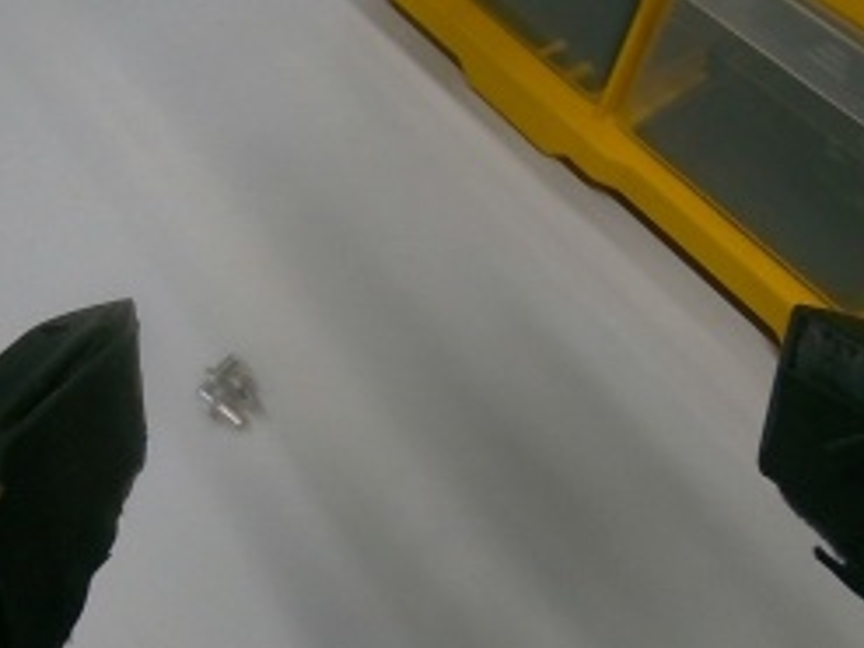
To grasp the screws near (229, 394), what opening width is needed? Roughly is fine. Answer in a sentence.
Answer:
The true width of the screws near (229, 394) is 2cm.
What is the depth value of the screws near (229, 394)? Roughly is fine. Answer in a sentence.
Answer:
By my estimate, the screws near (229, 394) are 25cm from the camera.
